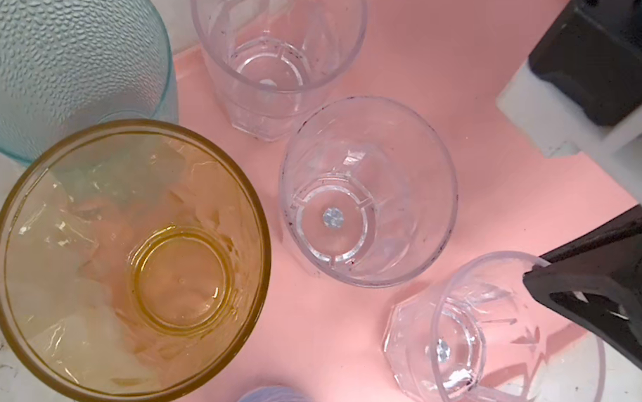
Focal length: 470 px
(1) Depth-wise, which is further back, point 164,267 or point 453,86?
Solution: point 453,86
(2) what depth is point 335,248 at
Give it in m. Round it. Just the number.
Solution: 0.30
(3) Tell me how far into the scene point 639,108 sits, measured from the camera. Give it in m. Round it. Just the number.
Solution: 0.13
(4) Tell me whether point 579,95 is closer to the camera than point 145,22.
Solution: Yes
(5) the depth at point 96,153 (m)? Round it. Just the number.
Solution: 0.15
